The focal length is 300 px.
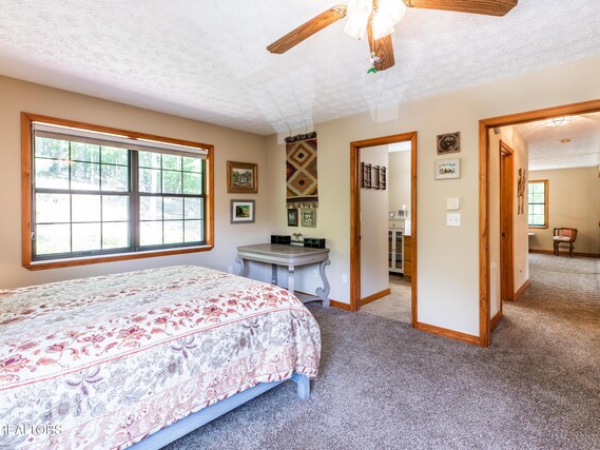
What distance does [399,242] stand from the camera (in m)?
5.77

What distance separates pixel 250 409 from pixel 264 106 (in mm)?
2887

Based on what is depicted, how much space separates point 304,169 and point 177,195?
5.55ft

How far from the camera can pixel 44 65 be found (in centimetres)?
244

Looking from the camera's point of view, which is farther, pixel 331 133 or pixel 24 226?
pixel 331 133

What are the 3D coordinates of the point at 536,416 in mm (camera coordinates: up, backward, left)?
(-1160, -1807, -1429)

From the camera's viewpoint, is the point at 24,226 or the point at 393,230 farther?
the point at 393,230

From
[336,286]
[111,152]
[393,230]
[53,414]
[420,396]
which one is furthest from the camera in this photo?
[393,230]

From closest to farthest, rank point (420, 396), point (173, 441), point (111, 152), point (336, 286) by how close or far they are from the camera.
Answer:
1. point (173, 441)
2. point (420, 396)
3. point (111, 152)
4. point (336, 286)

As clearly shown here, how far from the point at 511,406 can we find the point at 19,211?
4.10 meters

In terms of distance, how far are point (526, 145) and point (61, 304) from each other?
626 centimetres

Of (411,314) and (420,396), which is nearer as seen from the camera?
(420,396)

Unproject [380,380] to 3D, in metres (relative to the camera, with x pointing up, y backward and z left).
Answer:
(-1.15, -2.22, -0.59)

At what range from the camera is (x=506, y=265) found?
13.4 ft

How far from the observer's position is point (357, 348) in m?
2.75

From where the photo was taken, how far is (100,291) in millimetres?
2029

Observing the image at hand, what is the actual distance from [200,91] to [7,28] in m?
1.34

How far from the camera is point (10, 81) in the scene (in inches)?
104

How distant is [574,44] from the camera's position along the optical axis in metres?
2.09

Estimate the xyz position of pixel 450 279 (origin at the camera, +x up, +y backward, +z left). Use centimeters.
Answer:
(-55, -299, -150)

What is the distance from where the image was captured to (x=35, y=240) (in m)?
2.87

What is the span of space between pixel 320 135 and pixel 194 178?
1755 millimetres

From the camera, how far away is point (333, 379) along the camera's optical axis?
88.3 inches
